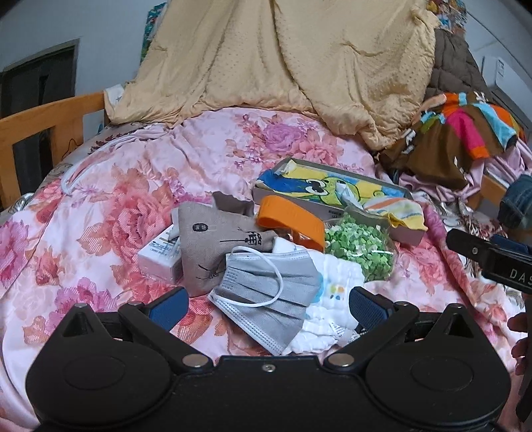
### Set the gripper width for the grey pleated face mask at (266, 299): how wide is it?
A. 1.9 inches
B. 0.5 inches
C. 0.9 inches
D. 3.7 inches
D

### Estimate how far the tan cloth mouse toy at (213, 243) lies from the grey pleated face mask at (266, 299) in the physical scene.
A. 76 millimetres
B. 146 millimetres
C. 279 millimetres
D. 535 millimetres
A

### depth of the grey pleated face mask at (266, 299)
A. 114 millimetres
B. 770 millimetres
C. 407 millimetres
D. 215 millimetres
D

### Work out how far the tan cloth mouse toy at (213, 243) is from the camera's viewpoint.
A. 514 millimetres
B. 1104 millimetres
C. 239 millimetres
C

